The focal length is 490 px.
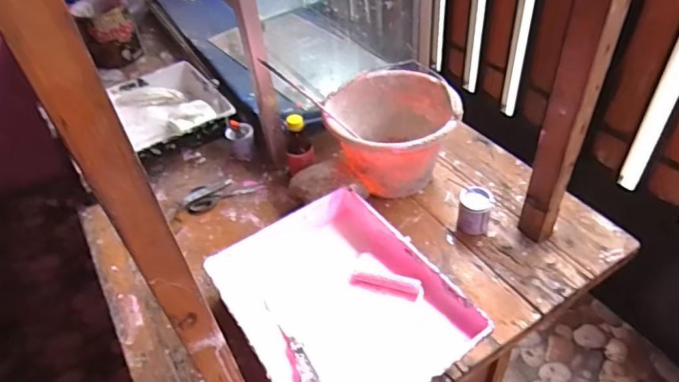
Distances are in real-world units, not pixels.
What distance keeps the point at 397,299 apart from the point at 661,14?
87.9cm

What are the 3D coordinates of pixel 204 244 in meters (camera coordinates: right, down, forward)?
(-0.251, 0.100, 0.915)

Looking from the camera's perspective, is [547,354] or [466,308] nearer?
[466,308]

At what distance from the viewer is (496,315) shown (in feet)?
2.497

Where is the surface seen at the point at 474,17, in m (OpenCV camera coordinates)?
(0.430, -0.550, 1.560)

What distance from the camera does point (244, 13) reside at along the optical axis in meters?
0.808

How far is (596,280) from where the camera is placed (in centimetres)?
79.9

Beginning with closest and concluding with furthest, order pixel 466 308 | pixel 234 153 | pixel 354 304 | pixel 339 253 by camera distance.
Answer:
1. pixel 466 308
2. pixel 354 304
3. pixel 339 253
4. pixel 234 153

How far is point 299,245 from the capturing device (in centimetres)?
84.1

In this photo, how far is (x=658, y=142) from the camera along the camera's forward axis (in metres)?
1.164

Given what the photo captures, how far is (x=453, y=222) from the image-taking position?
902 millimetres

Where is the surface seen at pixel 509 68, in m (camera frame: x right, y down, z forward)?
(0.511, -0.368, 1.471)

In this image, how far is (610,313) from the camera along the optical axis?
5.055 feet

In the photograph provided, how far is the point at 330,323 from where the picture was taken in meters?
0.728

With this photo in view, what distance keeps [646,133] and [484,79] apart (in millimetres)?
511

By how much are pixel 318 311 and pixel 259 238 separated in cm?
16.3

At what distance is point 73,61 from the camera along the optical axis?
0.937ft

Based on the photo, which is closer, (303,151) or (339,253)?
(339,253)

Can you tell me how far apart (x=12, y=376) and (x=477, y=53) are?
180.6cm

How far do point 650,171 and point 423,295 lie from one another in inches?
34.53

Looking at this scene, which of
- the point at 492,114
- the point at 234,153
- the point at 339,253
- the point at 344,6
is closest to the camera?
the point at 339,253

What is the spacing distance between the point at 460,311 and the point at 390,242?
16.4 cm

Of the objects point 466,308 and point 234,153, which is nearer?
point 466,308
